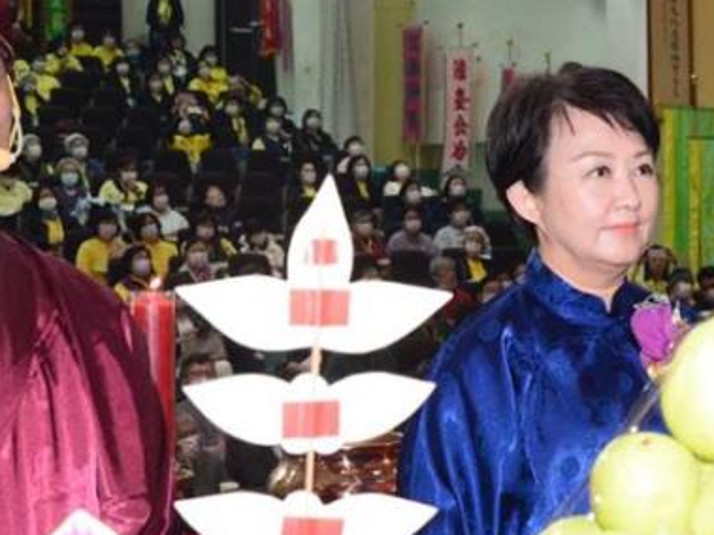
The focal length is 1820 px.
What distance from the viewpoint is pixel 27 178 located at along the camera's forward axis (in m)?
10.9

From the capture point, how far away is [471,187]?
14183mm

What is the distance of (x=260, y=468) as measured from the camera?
11.5ft

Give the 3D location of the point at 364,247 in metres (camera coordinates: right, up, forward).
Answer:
(0.04, 0.11, 9.66)

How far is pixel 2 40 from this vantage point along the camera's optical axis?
1767 mm

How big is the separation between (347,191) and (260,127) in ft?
11.6

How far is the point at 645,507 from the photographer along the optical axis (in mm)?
1026

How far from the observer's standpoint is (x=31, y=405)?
1.82m

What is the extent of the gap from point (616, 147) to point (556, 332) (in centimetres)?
20

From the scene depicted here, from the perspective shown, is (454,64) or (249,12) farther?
(249,12)

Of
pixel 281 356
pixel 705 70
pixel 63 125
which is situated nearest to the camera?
pixel 281 356

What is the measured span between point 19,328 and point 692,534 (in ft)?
3.15

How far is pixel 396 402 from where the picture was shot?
108 centimetres

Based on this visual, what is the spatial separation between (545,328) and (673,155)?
28.0ft

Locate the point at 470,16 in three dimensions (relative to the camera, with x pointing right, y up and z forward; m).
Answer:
(0.92, 2.05, 14.76)

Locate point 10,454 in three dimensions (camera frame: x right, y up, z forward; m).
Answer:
(-0.33, -0.18, 1.80)

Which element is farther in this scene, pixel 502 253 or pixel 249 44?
pixel 249 44

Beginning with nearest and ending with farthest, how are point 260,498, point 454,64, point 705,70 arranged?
point 260,498
point 705,70
point 454,64

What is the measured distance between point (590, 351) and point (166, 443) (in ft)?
1.46

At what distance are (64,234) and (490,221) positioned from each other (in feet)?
13.5

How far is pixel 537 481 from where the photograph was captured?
177cm

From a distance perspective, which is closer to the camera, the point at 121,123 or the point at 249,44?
the point at 121,123

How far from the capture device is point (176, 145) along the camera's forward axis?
1293 cm
